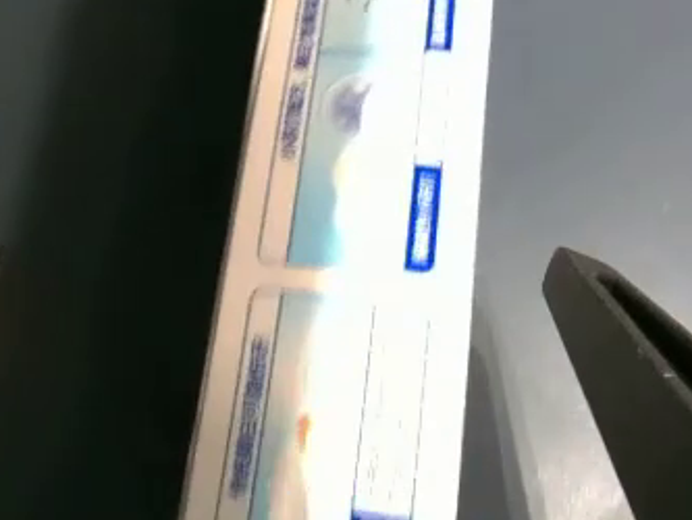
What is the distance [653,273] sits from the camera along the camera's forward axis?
0.186 meters

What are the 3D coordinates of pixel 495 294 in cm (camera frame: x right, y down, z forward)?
(3.6, 0.9, 17.8)

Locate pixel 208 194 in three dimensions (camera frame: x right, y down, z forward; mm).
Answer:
(-38, -18, 182)

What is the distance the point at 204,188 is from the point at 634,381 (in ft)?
0.386

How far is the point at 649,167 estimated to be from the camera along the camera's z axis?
19.5cm

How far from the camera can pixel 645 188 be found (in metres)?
0.193

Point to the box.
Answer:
(352, 288)

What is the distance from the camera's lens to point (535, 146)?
19.1 cm

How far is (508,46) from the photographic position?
0.199 meters

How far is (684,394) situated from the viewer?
96mm

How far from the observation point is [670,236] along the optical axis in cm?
19.0

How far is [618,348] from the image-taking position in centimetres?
10.9
